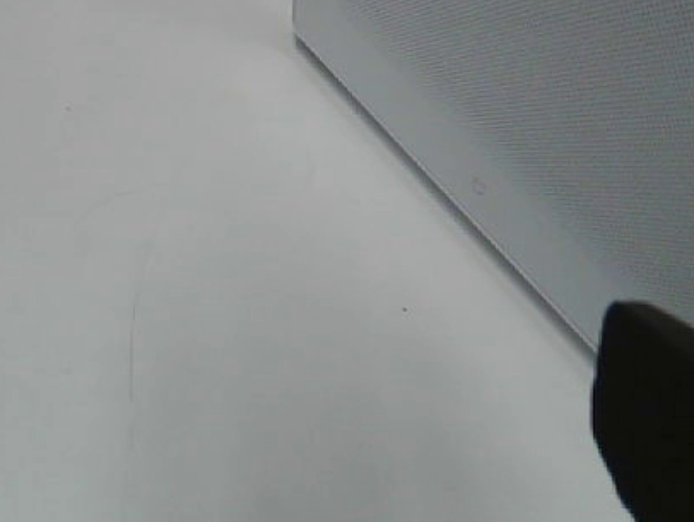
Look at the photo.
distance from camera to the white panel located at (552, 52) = 13.9 inches.
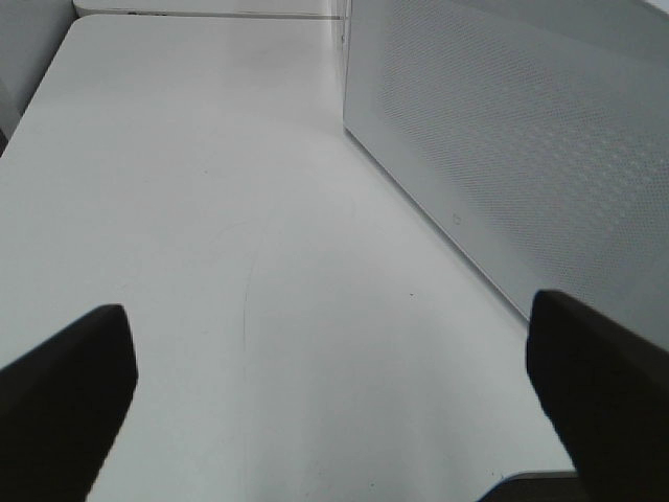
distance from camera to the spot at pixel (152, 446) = 13.1 inches.
